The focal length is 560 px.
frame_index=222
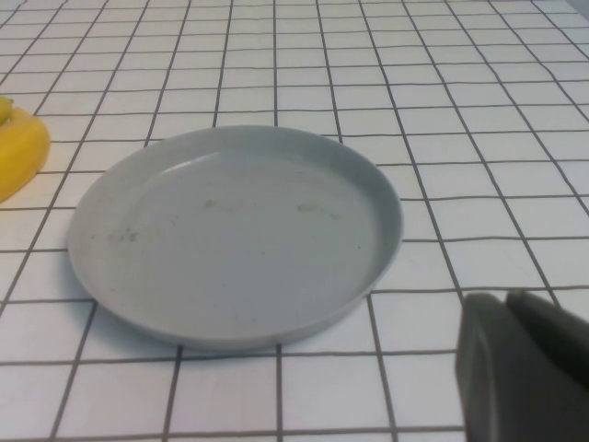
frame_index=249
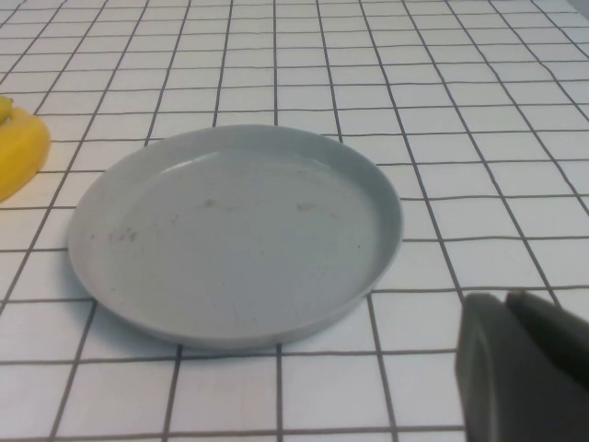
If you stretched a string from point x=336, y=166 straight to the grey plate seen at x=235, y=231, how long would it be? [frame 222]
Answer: 3.5 inches.
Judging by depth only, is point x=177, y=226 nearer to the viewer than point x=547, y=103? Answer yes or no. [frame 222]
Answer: Yes.
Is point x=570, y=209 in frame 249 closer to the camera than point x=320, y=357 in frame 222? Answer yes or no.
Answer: No.
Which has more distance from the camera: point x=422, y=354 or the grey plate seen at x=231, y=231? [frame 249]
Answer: The grey plate seen at x=231, y=231.
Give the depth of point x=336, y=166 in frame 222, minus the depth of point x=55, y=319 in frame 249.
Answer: 3.5 inches.
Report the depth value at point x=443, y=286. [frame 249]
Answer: 12.2 inches.
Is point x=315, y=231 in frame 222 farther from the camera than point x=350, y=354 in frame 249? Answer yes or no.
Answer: Yes.
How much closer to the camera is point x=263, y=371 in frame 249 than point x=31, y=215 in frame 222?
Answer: 3.5 inches.
